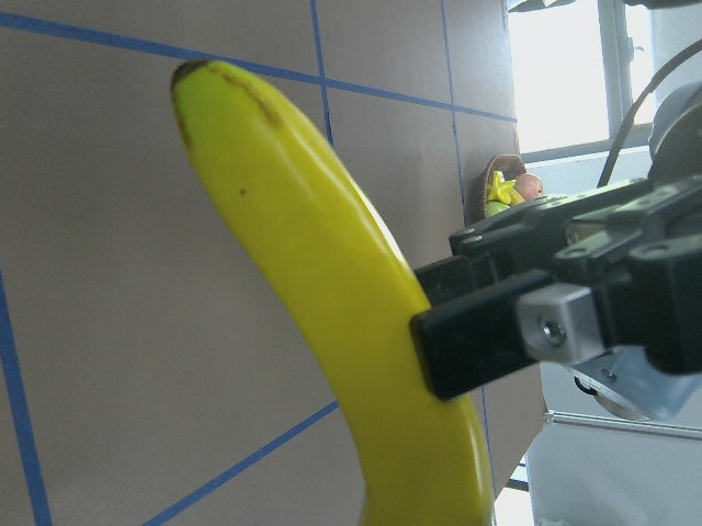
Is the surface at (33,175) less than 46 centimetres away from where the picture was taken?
yep
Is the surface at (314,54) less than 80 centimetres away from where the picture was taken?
yep
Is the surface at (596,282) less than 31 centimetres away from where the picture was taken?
yep
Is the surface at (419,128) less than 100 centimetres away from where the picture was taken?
yep
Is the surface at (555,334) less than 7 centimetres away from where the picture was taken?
nope
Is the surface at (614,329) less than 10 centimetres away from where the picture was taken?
nope
